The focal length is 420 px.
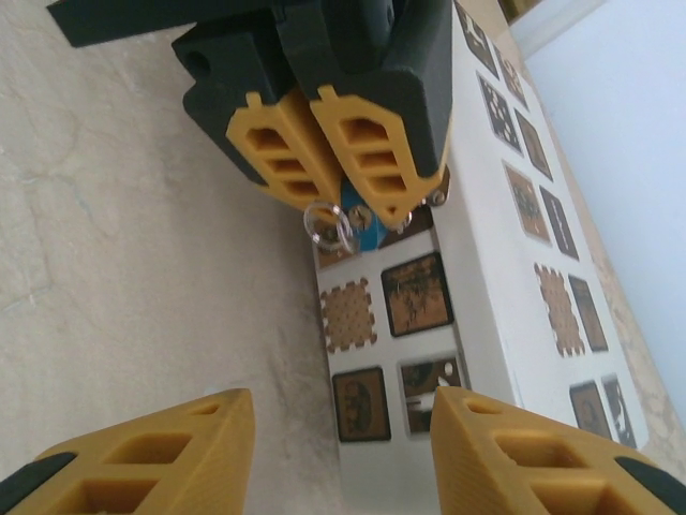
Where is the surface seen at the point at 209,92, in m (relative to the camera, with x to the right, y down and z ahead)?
(-0.030, -0.037, 0.096)

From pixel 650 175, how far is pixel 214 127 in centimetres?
64.0

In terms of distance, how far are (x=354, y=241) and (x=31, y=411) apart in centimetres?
12.5

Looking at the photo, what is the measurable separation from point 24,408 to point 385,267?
139mm

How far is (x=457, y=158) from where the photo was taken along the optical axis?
6.37 inches

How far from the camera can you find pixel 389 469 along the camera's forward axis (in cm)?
16.6

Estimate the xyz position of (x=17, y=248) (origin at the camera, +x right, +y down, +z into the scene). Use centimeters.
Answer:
(-12.1, -0.2, 15.7)

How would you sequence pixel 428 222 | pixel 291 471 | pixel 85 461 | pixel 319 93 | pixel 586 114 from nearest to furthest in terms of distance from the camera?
pixel 85 461 → pixel 319 93 → pixel 428 222 → pixel 291 471 → pixel 586 114

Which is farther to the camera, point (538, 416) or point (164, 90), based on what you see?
point (164, 90)

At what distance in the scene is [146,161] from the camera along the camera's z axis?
19.9cm

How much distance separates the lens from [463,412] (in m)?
0.08

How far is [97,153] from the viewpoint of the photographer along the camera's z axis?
186mm

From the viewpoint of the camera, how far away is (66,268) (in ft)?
0.54

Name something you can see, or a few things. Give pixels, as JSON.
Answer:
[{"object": "thin wire ring", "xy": [325, 226]}]

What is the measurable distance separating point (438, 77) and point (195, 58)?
0.05m

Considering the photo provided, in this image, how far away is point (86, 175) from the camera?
180 mm

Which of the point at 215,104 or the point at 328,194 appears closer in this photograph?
the point at 215,104

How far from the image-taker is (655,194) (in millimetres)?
557
